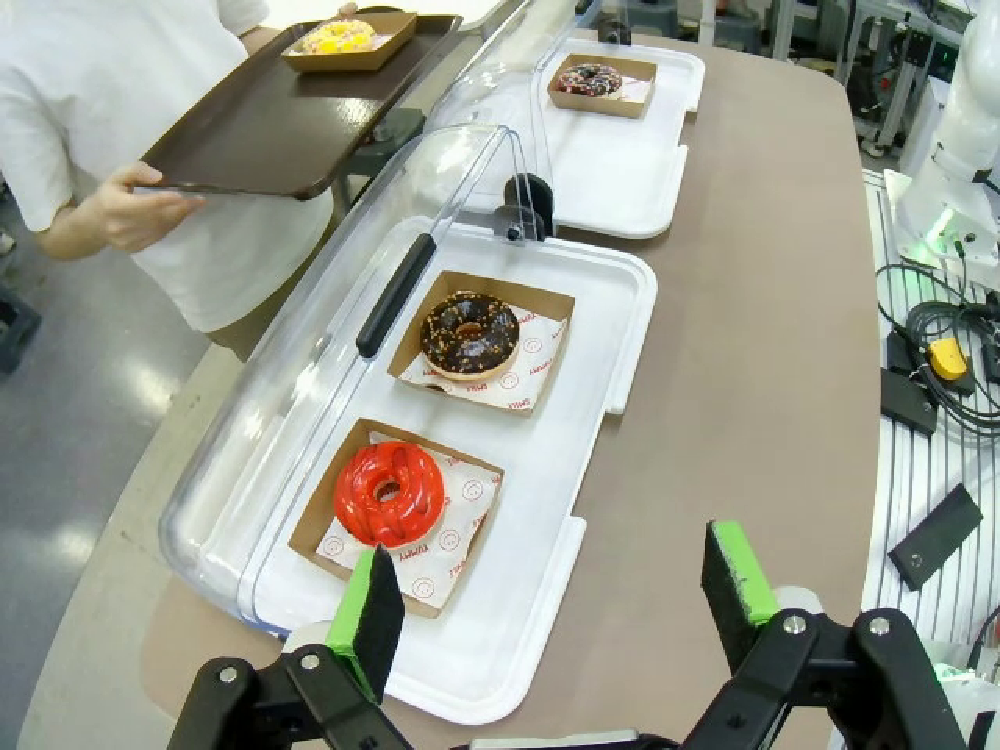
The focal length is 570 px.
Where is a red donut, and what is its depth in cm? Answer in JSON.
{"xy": [397, 519], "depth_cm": 43.0}
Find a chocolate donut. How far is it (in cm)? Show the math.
Position in the image: (471, 335)
Edge pixels: (421, 335), (517, 335)
Size in the image = 517 - 421 = 96 px
True size ≈ 9.1 cm
Depth = focal length * true size / size in the image = 570 * 9.1 / 96 = 54.0 cm
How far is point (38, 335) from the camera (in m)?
1.91
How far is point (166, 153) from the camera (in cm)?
51.5
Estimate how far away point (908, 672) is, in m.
0.07
